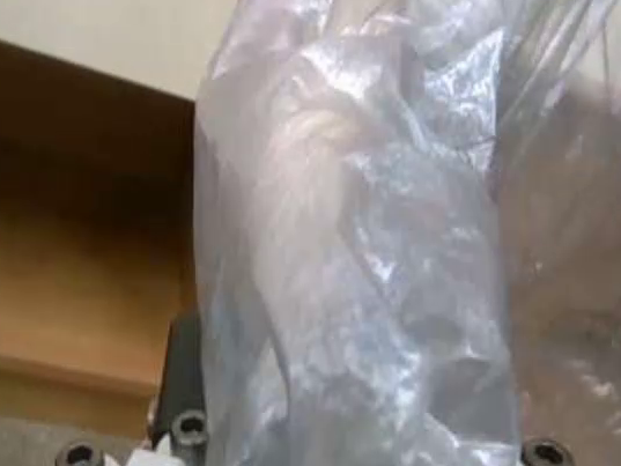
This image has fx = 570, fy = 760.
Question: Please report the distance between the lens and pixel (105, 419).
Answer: about 51.6 cm

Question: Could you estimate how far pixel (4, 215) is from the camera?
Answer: about 58.4 cm

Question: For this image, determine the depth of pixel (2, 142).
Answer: about 67.3 cm

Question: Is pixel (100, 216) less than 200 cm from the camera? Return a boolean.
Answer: true

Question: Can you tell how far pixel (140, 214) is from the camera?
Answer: about 68.2 cm

